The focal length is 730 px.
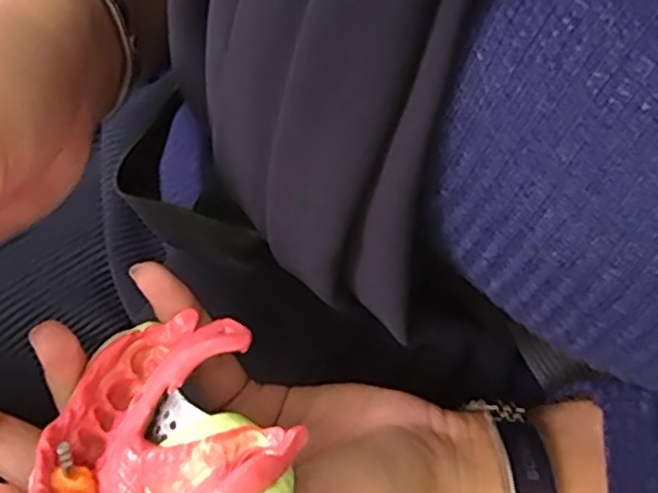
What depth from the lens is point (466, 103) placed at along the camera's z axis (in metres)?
0.168

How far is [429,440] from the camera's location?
21.0cm

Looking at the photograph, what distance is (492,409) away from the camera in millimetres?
227

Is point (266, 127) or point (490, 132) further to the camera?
point (266, 127)

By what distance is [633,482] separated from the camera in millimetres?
212

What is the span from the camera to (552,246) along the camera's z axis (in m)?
0.167

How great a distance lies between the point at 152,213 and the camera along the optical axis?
276mm

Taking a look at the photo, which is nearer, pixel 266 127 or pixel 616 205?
pixel 616 205

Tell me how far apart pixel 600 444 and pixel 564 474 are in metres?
0.016

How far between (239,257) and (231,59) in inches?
3.60

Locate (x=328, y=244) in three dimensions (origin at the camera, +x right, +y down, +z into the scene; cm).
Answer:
(0.0, 0.0, 19.4)

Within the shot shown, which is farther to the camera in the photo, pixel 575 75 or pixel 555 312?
pixel 555 312

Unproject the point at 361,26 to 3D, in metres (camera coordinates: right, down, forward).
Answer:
(0.006, -0.046, 0.159)

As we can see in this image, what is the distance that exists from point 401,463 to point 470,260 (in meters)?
0.058

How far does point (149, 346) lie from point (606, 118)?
0.133 meters

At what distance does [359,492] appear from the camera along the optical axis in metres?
0.180

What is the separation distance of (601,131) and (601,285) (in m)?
0.034

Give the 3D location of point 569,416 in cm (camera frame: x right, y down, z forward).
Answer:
(7.7, 5.5, 23.5)

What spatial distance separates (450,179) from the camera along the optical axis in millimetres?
180

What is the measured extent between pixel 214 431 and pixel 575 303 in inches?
3.55

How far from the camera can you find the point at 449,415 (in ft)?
0.747
